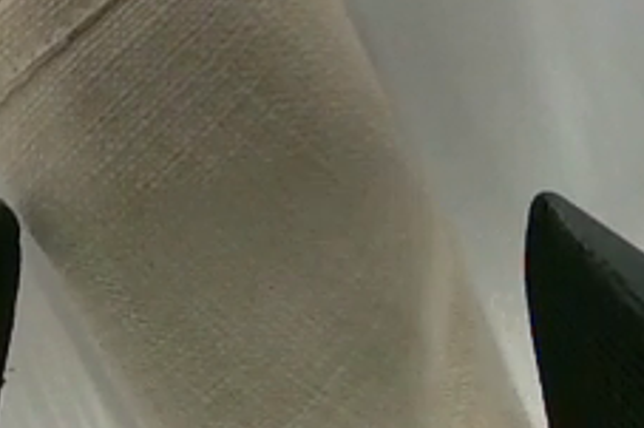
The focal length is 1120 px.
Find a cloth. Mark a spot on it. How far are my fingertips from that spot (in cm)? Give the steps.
Where the fingertips would meet: pixel (261, 215), depth ≈ 14.9 cm
Cloth: pixel (160, 83), depth ≈ 14.6 cm
Ahead = object depth - fingertip depth = 14.6 - 14.9 = -0.3 cm
Right of the fingertips ≈ -1.3 cm
Down from the fingertips ≈ -1.8 cm
Distance = √(ahead² + right² + down²) = √((-0.3)² + (-1.3)² + (-1.8)²) = 2.2 cm
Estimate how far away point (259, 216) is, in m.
0.152
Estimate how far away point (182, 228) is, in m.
0.151
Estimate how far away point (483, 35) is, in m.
0.198
